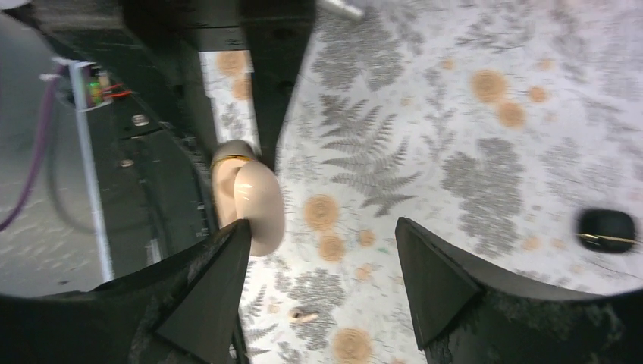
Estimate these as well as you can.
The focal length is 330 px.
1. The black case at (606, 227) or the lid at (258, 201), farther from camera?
The black case.
